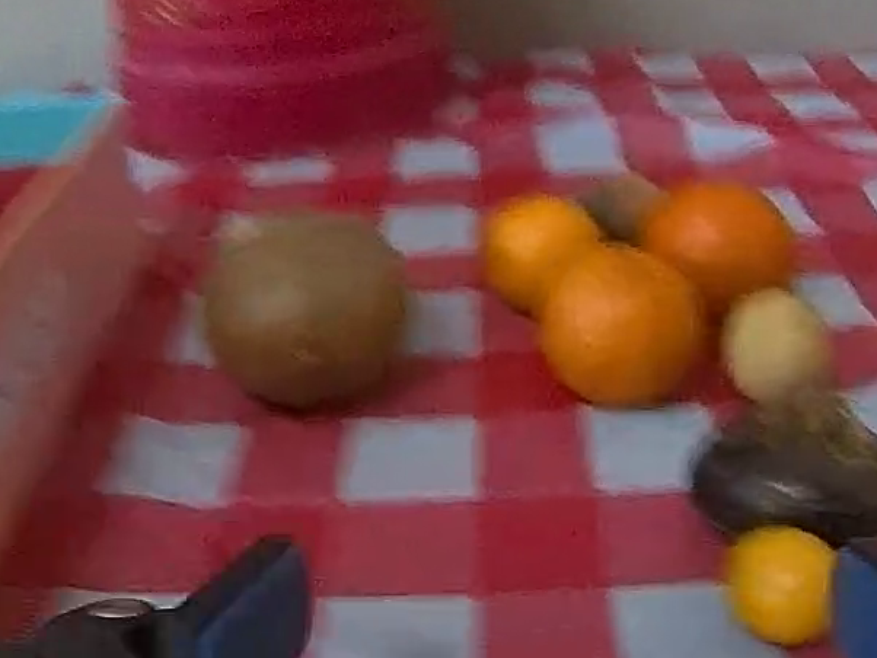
Let me know whether the kiwi at (308, 296) exceeds 3 centimetres in width.
Answer:
Yep.
How far away from the viewer does the small pale fruit at (777, 342) sit? (Unit: cm)
Answer:
25.0
To grasp the small orange fruit at (624, 329), what opening width is needed? (Unit: cm)
Answer:
3.8
Work out which of the dark rough fruit at (801, 460) and the kiwi at (308, 296) is closer to the camera.
Answer:
dark rough fruit
Work out how far the small orange fruit at (624, 329) is from the camera's viewpoint. (Unit: cm)
Answer:
24.9
